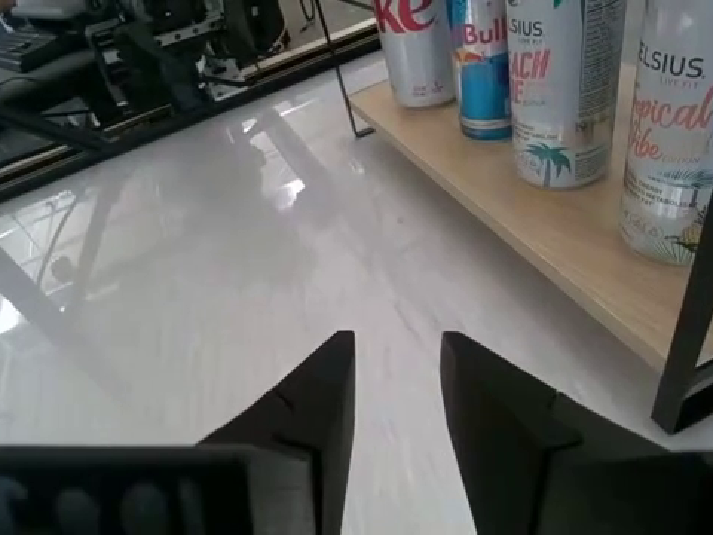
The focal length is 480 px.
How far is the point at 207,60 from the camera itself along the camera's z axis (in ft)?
2.277

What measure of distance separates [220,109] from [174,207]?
23.5 cm

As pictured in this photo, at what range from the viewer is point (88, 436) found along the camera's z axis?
1.031ft

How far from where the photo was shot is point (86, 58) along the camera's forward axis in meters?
0.986

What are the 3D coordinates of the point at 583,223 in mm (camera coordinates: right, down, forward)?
(126, -24, 266)

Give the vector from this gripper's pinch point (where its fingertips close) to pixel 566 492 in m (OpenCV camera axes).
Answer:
(0.014, 0.007, -0.054)

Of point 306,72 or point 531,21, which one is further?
point 306,72

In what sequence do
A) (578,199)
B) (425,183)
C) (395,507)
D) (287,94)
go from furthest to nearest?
(287,94) > (425,183) > (578,199) > (395,507)

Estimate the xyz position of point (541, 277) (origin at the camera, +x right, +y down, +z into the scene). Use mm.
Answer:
(121, 6, 315)

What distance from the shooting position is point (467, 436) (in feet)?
0.284

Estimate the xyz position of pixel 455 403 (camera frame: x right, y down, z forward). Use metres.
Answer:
(0.019, 0.026, 0.093)

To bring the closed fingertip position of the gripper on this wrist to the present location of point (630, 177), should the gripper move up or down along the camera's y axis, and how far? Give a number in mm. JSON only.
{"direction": "up", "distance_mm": 61}

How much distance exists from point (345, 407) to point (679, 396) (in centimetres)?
18.7

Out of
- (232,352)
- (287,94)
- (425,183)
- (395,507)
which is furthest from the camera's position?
(287,94)

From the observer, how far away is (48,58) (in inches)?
40.09

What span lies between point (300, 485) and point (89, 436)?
12.83 inches

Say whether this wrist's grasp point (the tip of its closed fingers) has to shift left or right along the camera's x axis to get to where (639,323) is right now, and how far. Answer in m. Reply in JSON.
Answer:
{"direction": "right", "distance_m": 0.115}

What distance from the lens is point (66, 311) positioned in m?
0.423

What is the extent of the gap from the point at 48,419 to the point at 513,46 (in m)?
0.384

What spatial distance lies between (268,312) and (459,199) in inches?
6.28

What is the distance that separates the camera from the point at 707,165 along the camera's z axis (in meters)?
0.192

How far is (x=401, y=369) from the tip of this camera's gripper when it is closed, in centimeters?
18.6

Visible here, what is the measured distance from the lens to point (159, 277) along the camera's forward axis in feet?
1.395

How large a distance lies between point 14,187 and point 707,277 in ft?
2.544

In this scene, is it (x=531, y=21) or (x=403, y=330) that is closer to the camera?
(x=531, y=21)

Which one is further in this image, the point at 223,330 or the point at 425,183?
the point at 425,183

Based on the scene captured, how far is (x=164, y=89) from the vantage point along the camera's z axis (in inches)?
25.98
